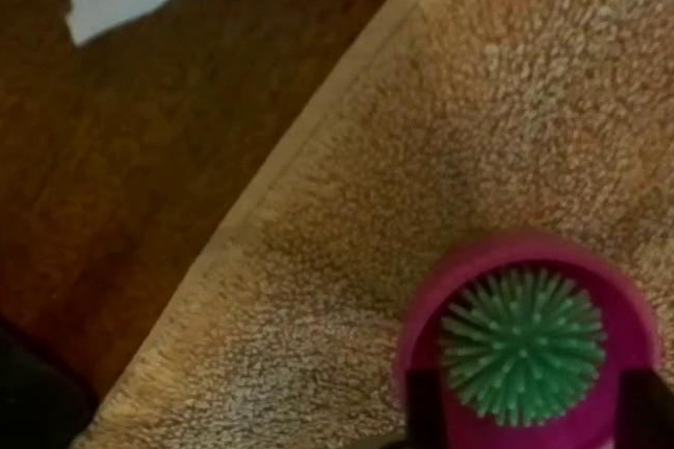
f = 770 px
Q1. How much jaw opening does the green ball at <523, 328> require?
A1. 3.5 centimetres

